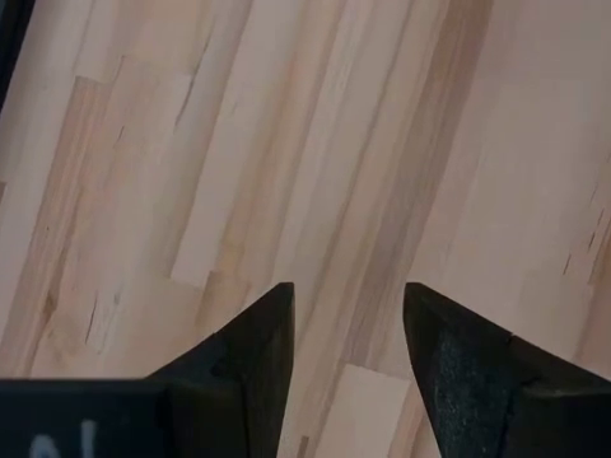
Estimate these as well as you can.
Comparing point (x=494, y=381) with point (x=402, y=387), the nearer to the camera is point (x=494, y=381).
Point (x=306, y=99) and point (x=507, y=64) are 5 inches apart.
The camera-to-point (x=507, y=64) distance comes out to 10 inches.
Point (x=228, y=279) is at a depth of 10 inches.
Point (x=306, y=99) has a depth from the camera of 10 inches.
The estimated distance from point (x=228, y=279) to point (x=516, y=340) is 8 inches.
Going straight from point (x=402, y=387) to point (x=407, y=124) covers 7 inches.
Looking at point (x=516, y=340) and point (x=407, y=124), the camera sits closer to point (x=516, y=340).
